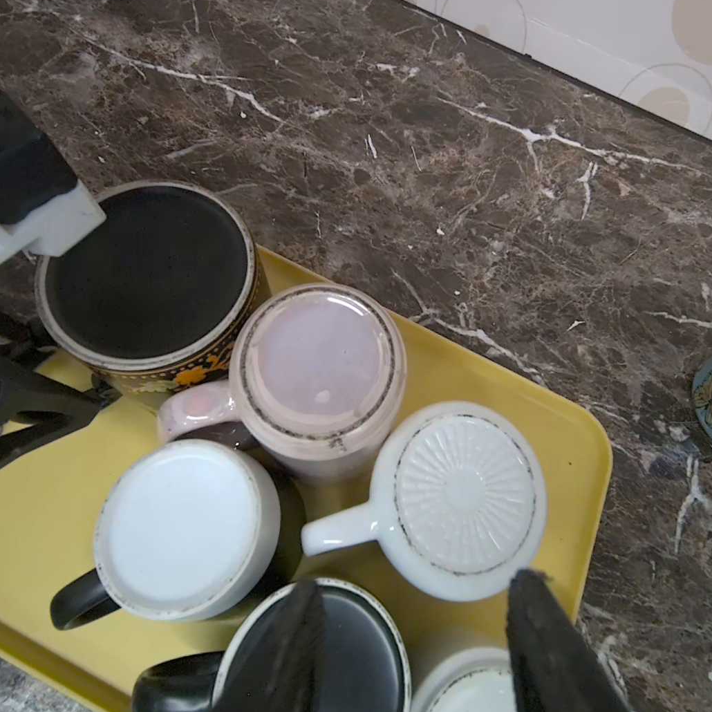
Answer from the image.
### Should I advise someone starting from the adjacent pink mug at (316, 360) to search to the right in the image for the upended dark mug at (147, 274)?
no

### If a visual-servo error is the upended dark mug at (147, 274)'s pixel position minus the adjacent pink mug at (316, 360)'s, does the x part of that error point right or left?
left

